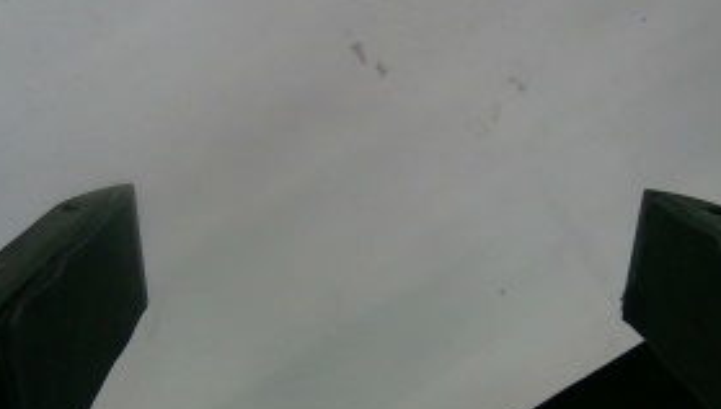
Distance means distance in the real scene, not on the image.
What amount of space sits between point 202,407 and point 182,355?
2.3cm

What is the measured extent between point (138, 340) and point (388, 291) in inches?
3.75

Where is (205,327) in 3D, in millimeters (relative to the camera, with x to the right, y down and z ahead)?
(-58, 46, 209)

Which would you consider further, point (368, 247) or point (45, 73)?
point (368, 247)

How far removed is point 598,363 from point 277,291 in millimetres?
138

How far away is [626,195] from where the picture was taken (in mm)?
227

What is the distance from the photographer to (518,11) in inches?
7.91

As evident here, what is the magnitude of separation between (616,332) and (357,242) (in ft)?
0.38

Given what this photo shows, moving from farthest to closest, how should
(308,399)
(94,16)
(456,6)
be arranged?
(308,399), (456,6), (94,16)

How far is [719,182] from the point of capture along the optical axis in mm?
232

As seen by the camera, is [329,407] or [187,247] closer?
[187,247]

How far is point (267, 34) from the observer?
18.8 cm

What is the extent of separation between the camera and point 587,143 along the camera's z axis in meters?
0.22

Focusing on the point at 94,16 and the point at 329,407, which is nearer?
the point at 94,16

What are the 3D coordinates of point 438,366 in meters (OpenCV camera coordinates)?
(0.030, 0.064, 0.230)

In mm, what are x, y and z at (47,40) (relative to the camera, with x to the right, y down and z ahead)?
(-103, -54, 176)

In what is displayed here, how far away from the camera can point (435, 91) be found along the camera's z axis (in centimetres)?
20.3

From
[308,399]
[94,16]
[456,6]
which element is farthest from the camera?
[308,399]

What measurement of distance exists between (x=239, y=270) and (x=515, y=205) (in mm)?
107

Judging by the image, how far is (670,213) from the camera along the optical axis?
0.09m

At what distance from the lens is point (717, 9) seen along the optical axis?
215mm

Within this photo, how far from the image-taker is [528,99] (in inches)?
8.25

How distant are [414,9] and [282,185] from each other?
7.7 cm
